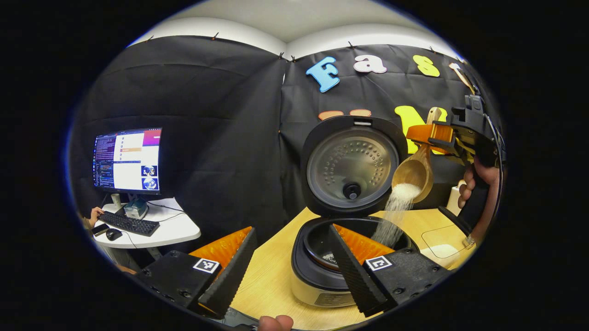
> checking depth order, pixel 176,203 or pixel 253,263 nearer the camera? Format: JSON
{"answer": "pixel 253,263"}
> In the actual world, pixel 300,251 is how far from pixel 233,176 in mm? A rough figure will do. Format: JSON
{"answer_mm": 700}
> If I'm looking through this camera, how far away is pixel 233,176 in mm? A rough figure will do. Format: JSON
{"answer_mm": 781}
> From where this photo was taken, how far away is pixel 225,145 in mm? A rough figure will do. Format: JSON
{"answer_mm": 735}
